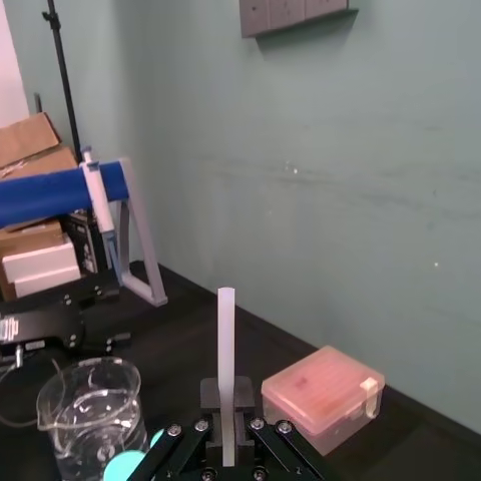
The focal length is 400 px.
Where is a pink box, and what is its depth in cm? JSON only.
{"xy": [326, 393], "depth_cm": 42.7}
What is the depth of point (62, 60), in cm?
114.5
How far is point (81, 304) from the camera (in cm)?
52.4
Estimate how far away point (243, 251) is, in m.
1.120
